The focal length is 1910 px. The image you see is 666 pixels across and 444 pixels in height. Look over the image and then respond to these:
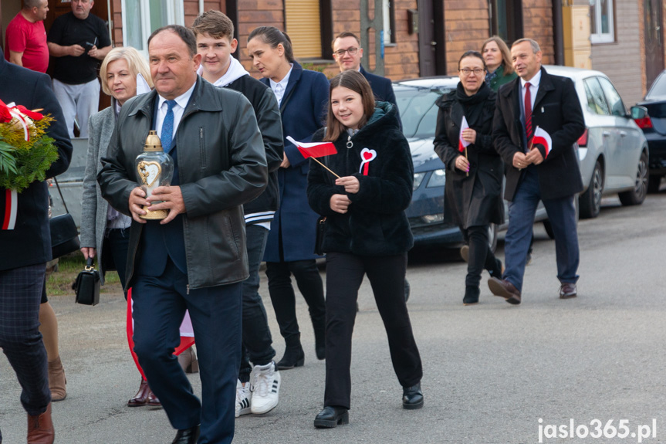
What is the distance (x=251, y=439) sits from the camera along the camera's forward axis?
376 inches

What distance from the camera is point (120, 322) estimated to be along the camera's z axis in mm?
15353

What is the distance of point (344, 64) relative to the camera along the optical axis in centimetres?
1504

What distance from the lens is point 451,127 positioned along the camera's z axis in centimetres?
1632

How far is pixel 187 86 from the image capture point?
8.35 m

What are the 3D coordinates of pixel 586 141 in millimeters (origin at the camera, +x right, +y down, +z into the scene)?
(3113, -984, 23386)

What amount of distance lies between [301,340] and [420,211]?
4.80 metres

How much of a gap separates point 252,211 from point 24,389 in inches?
80.6

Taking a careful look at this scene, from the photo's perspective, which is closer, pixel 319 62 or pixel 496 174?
pixel 496 174

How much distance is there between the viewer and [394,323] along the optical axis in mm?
10176

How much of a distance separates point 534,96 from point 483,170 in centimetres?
76

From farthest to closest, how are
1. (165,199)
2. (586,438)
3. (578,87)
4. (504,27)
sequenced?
(504,27) > (578,87) > (586,438) > (165,199)

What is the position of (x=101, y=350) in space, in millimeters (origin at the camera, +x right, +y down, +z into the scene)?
(-1649, 913, 13587)

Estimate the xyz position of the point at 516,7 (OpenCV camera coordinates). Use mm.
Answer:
(4112, -4803, 42698)

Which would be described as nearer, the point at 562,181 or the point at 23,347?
the point at 23,347

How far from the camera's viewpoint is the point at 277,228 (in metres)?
12.0

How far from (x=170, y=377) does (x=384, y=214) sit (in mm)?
2141

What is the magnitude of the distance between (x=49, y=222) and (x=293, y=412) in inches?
73.5

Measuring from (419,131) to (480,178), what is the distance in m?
3.96

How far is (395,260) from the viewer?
10091mm

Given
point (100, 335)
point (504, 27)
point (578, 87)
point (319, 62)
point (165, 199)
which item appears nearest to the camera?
point (165, 199)

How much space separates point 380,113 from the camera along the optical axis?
10233mm
